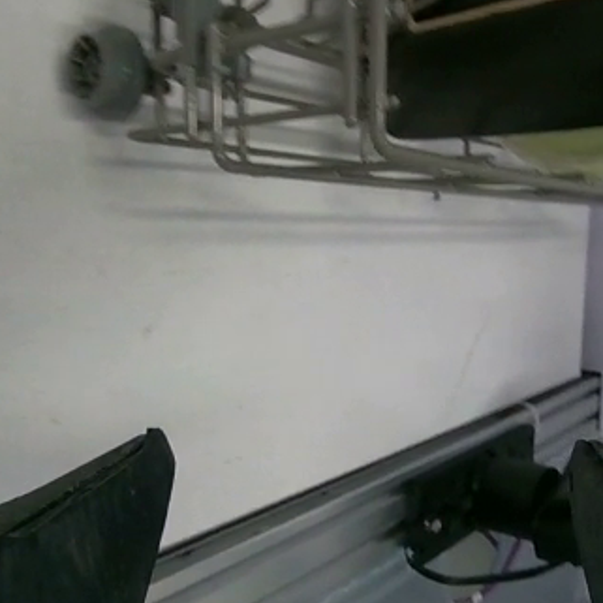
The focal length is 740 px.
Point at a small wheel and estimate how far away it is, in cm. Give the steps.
Pixel: (106, 59)
Opposite edges: (77, 38), (140, 100)
Span in pixels = sqrt((140 - 77)^2 + (100 - 38)^2) = 88 px
Actual span ≈ 3.3 cm
Distance = focal length * actual span / span in pixels = 740 * 3.3 / 88 = 27.8 cm
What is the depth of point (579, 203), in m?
0.738
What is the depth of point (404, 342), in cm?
51.6
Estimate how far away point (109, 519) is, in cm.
11.8
